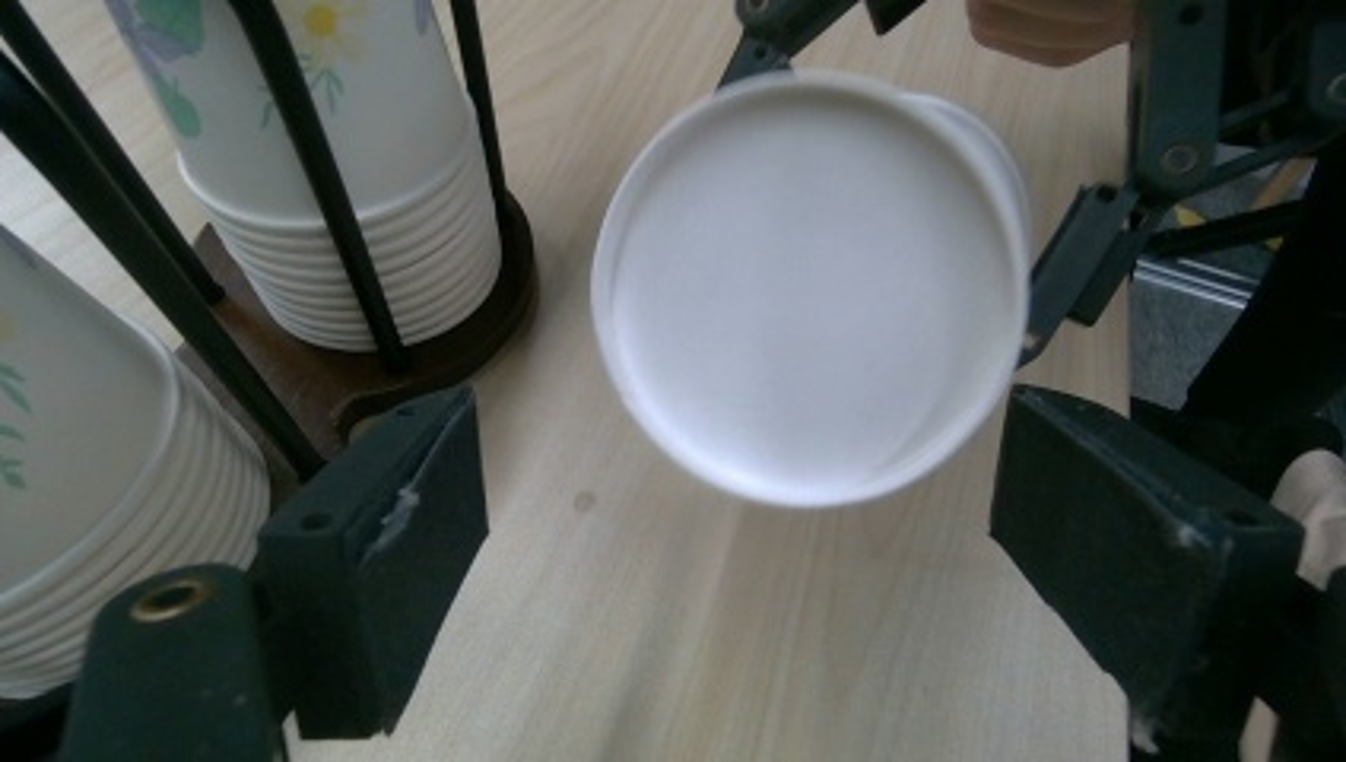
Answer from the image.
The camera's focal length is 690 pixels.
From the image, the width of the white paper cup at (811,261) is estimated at 2.1 inches.
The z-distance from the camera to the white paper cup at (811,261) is 3.4 inches.
